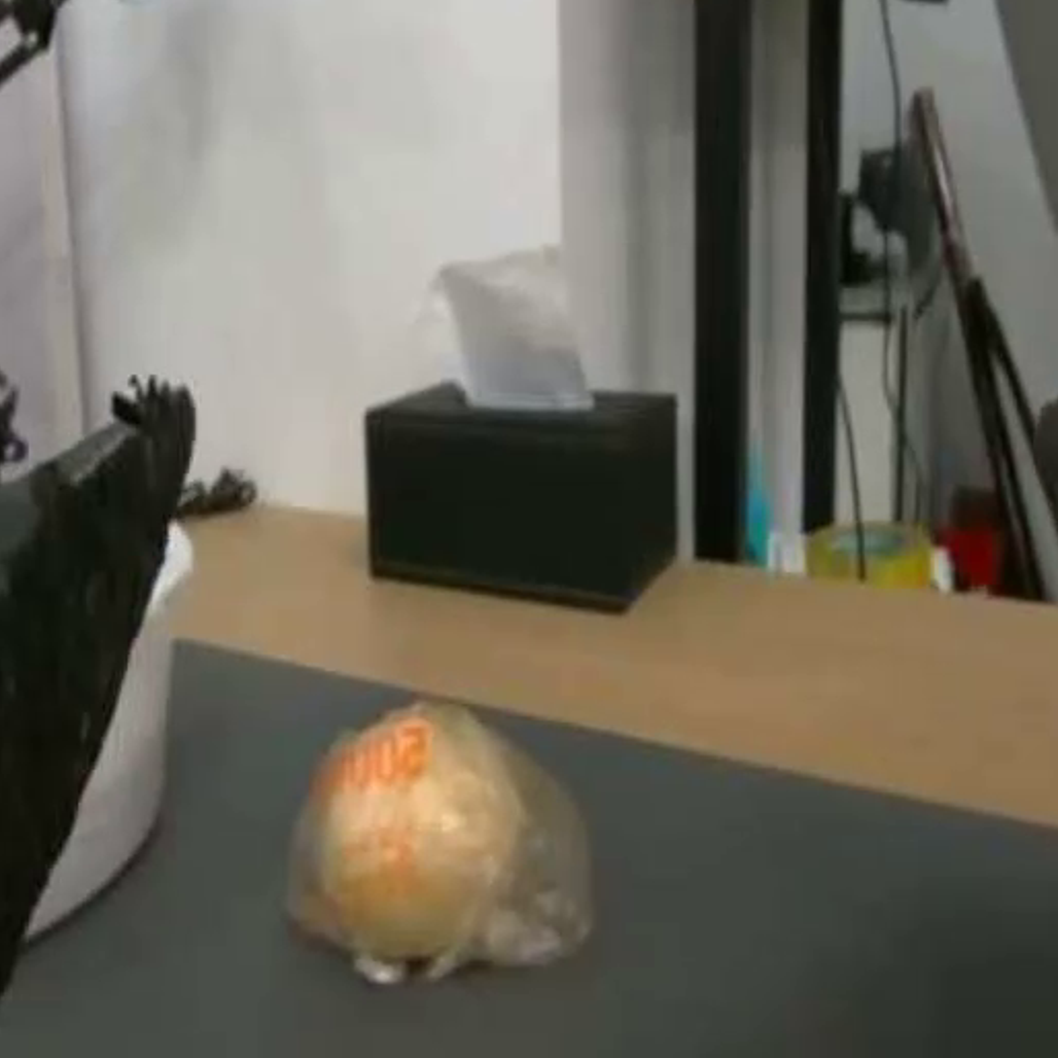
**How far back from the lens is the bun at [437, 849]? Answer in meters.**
0.355

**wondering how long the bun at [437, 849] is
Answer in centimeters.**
11.1

